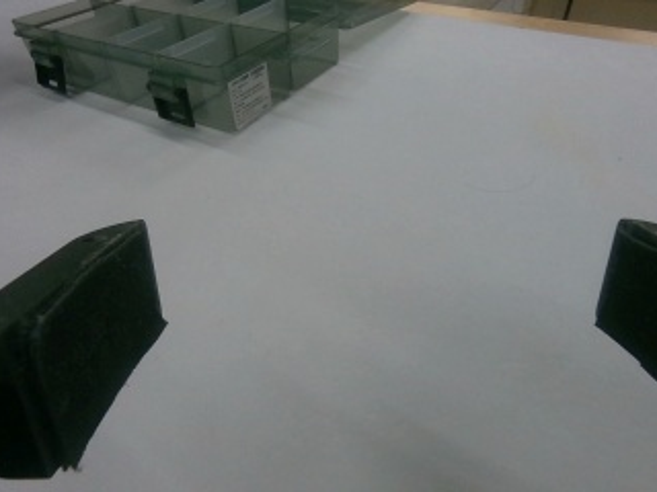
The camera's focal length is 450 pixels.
Looking through the camera, the spot at pixel (x=434, y=54) is about 0.348 metres away.
The range from the camera to the spot at pixel (x=536, y=189) is 0.218 metres.
The z-distance from the camera to the spot at pixel (x=462, y=449) is 0.131 metres.
Of the spot at pixel (x=29, y=142) and the spot at pixel (x=33, y=242), the more distant from the viewpoint is the spot at pixel (x=29, y=142).
